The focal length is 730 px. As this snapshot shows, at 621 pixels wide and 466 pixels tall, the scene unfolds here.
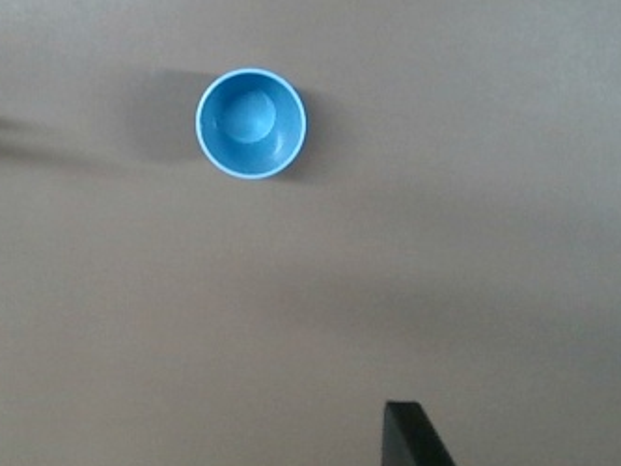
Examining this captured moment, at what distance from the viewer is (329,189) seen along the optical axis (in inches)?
25.13

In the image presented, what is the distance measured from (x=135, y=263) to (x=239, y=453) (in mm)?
204

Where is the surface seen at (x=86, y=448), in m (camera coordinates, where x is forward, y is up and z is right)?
(0.666, -0.199, -0.208)

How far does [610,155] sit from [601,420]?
0.805 ft

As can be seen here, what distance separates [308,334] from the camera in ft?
2.184

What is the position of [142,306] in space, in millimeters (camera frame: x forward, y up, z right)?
(642, -66, -151)

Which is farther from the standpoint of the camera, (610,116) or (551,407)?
(551,407)

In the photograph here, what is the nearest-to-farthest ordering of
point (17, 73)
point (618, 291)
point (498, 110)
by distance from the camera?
point (17, 73)
point (498, 110)
point (618, 291)

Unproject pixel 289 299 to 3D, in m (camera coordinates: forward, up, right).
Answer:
(0.657, -0.058, -0.020)

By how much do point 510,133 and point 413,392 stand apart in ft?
0.815

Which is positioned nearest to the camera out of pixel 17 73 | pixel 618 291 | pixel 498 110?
pixel 17 73

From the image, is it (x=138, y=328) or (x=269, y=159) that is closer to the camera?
(x=269, y=159)

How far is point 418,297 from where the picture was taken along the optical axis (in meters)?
0.670

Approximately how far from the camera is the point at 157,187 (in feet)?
2.033

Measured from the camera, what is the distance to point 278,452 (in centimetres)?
68.8

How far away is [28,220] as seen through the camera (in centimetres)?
61.3

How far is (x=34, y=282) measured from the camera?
24.62 inches

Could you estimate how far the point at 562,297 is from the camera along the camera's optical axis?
68.6cm

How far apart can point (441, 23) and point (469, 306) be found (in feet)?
0.826

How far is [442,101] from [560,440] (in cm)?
33.5

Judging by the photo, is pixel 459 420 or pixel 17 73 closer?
pixel 17 73

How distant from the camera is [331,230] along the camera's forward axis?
0.647 metres

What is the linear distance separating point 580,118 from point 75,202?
0.445 m
